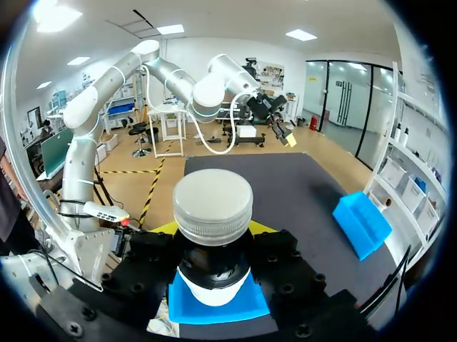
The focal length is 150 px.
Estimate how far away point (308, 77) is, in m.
3.642
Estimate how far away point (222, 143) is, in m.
2.708
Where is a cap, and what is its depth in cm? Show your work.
Position in the image: (213, 201)
Edge pixels: (174, 207), (252, 207)
Size in the image = 252 - 174 = 78 px
Real size ~ 4.0 cm
Distance = focal length * real size / size in the image = 150 * 4.0 / 78 = 7.7 cm
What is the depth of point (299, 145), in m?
2.773
